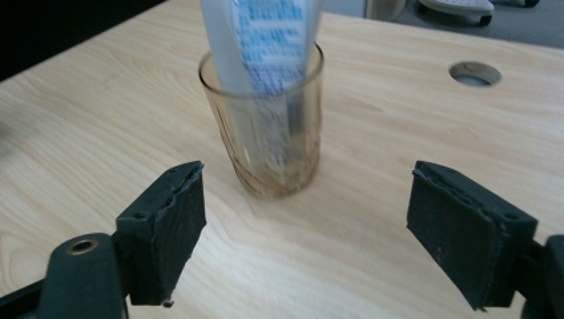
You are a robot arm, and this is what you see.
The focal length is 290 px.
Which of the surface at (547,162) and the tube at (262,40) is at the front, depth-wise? tube at (262,40)
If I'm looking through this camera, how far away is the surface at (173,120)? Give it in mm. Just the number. 308
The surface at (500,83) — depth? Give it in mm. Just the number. 293
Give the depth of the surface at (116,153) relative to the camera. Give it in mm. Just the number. 283
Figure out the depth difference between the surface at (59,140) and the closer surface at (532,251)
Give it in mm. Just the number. 244
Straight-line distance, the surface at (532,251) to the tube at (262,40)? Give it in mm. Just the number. 146
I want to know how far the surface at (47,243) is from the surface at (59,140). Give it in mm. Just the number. 133
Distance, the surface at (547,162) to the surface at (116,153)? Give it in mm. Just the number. 376
